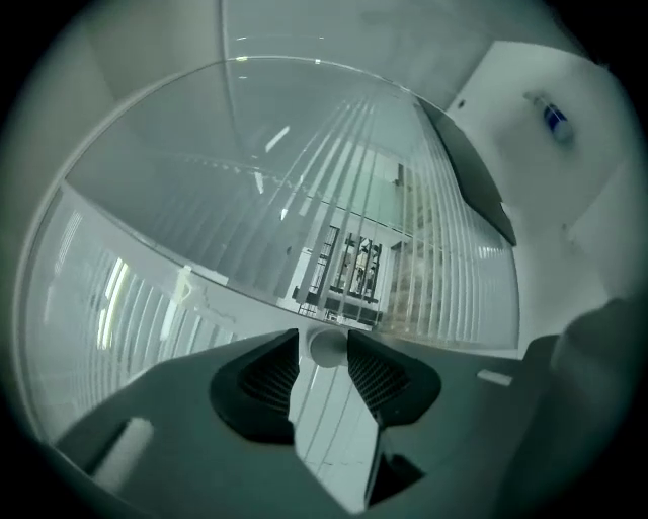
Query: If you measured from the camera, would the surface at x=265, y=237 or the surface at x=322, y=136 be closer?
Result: the surface at x=265, y=237
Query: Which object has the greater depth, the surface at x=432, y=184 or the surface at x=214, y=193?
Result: the surface at x=432, y=184
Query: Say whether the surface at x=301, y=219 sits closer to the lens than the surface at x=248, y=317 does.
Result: no
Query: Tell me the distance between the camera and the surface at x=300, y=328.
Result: 11.3 cm
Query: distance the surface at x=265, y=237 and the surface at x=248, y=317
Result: 8.6 cm
